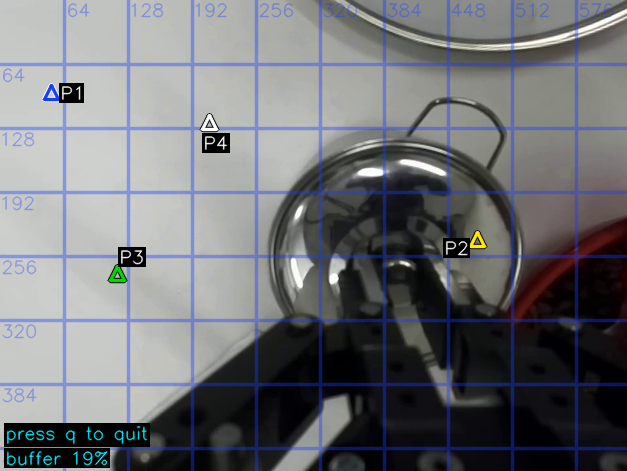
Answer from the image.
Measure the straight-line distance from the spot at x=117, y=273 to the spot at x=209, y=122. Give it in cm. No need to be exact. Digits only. 10
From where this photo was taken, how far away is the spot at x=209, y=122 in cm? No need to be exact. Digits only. 23
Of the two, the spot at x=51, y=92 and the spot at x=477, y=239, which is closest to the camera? spot at x=477, y=239
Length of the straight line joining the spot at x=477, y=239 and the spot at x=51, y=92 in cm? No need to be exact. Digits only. 21
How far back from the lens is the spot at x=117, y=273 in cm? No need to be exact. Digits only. 26
